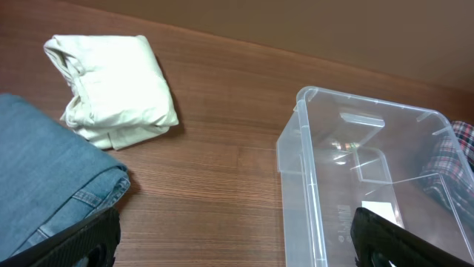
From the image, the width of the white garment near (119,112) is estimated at 0.136 m.
